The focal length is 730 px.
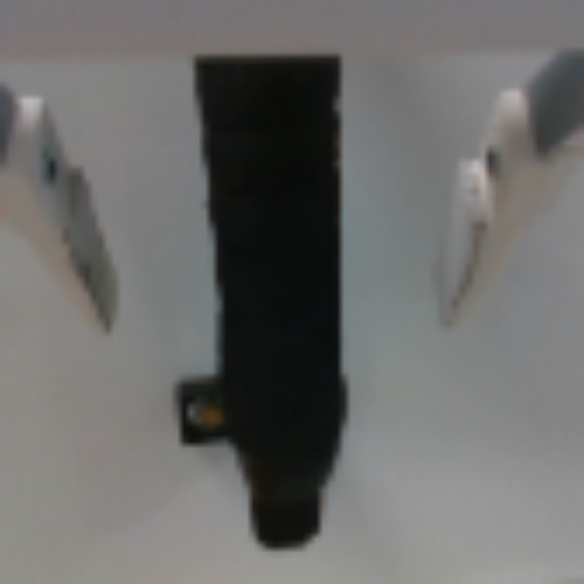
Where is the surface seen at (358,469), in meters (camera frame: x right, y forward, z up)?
(0.025, 0.316, -0.076)

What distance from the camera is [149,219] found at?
0.935 feet

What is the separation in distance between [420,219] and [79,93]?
146 millimetres

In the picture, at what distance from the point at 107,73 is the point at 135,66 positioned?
0.036ft

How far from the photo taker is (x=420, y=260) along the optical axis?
0.312 m

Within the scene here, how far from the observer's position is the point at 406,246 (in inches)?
12.22

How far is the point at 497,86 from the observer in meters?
0.301

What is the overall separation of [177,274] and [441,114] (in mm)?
126

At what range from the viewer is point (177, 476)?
0.303 m

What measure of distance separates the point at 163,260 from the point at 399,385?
113 millimetres

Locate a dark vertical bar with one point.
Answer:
(281, 260)

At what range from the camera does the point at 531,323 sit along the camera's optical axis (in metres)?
0.319

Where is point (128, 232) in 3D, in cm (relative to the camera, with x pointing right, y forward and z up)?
(-6.6, 28.5, 2.3)

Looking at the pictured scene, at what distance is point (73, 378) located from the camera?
0.291 meters

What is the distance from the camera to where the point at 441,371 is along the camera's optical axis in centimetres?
31.5
